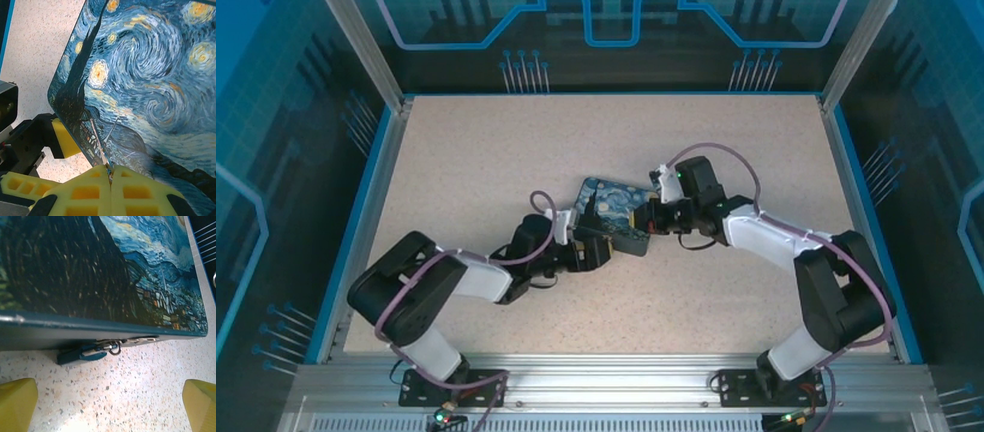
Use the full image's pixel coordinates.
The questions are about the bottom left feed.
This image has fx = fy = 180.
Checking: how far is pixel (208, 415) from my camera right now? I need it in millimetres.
approximately 71 mm
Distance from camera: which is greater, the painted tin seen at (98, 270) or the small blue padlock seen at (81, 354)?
the small blue padlock
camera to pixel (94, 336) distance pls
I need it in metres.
approximately 0.063 m
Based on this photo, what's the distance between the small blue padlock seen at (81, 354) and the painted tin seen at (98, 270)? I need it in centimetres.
approximately 5.9 cm
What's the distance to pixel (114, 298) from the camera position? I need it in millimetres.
approximately 62 mm
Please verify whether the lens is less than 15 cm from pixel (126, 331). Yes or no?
yes
